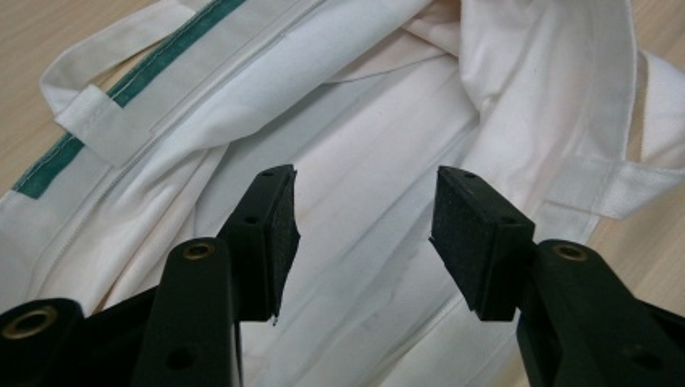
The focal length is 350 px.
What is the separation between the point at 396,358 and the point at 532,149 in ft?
0.40

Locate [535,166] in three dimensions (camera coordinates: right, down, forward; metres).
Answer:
(0.096, -0.013, 0.174)

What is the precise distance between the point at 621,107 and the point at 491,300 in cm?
11.8

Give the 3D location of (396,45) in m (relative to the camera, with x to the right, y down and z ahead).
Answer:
(0.038, -0.103, 0.244)

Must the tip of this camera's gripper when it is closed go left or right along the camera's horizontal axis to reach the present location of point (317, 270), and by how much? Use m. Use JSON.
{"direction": "left", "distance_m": 0.024}

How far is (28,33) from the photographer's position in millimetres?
298

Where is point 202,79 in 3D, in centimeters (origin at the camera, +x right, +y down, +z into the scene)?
(-7.6, -6.2, 18.9)

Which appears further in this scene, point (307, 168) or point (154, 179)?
point (307, 168)

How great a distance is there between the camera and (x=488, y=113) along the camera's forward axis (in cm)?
18.4

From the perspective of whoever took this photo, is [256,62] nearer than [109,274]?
No

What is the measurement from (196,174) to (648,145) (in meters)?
0.23

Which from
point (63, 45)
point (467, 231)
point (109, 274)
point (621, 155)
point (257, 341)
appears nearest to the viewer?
point (467, 231)

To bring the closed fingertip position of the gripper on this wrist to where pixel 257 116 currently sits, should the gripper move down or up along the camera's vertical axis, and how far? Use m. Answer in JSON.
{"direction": "up", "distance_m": 0.050}

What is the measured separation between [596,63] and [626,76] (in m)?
0.03

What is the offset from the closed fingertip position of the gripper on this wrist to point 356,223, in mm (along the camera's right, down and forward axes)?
(-2, 10, 91)

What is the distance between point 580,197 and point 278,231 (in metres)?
0.13

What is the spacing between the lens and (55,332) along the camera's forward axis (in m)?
0.06

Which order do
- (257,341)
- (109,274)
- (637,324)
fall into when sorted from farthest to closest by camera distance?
(257,341) > (109,274) > (637,324)

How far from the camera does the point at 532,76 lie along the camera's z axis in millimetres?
181

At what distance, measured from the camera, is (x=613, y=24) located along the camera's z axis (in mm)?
151

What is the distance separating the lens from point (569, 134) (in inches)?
6.64

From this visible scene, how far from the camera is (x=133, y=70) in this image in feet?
0.55

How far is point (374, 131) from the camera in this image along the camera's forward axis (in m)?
0.23

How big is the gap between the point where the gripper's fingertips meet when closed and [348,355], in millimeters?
70

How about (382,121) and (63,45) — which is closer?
(382,121)

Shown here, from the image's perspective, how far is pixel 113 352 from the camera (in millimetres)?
65

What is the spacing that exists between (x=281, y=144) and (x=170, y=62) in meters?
0.08
